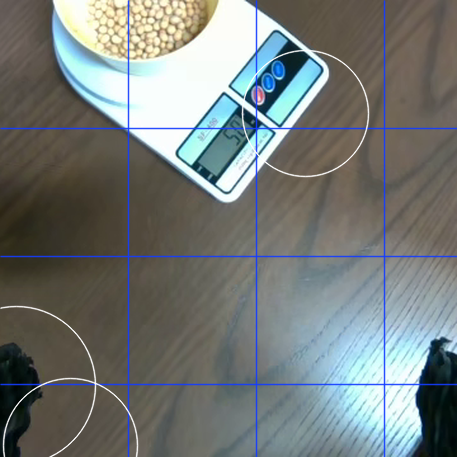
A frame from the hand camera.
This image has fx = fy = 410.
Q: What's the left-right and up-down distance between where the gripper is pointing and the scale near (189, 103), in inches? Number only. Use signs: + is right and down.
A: [-1.4, -0.6]
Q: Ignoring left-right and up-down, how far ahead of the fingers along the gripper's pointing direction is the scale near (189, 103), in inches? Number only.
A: 11.0
